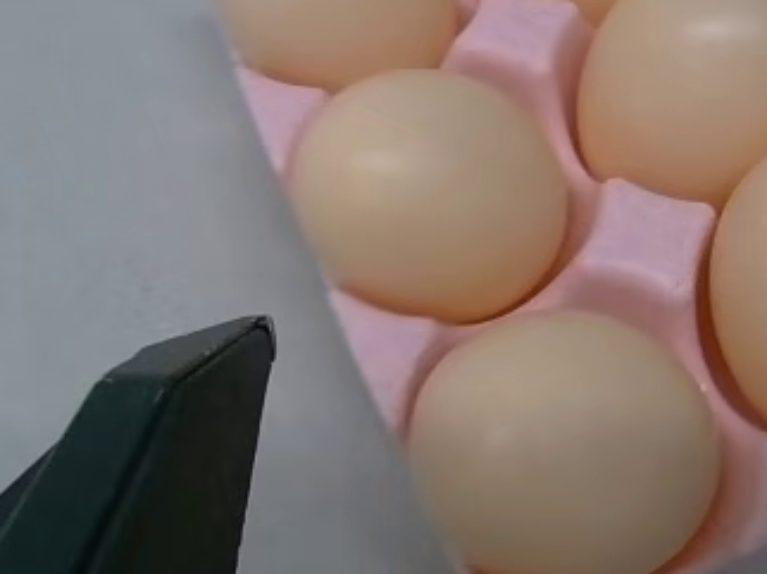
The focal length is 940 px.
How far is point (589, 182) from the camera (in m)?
0.155
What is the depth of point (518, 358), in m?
0.128
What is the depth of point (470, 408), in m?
0.126
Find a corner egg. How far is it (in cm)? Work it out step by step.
Location: (558, 451)
Opposite edges: (441, 531), (690, 376)
Span in pixels = sqrt((690 - 441)**2 + (531 - 376)**2) = 293 px
Actual span ~ 4.1 cm
Depth = focal length * actual span / span in pixels = 940 * 4.1 / 293 = 13.2 cm
